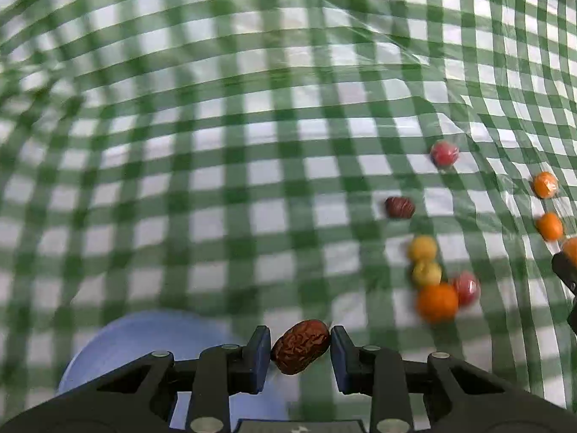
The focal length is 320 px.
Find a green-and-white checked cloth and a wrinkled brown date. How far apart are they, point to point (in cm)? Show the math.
Green-and-white checked cloth: at (203, 143), depth: about 34.2 cm
Wrinkled brown date: at (305, 342), depth: about 14.2 cm
Difference in the image plane: about 20.6 cm
Depth difference = 34.2 - 14.2 = 20.0 cm
Distance = sqrt(difference in the image plane^2 + depth difference^2) = sqrt(20.6^2 + 20.0^2) = 28.7 cm
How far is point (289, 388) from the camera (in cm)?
23.9
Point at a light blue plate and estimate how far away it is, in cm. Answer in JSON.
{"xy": [139, 334], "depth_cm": 23.2}
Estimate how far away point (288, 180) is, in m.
0.327
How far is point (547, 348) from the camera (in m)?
0.256
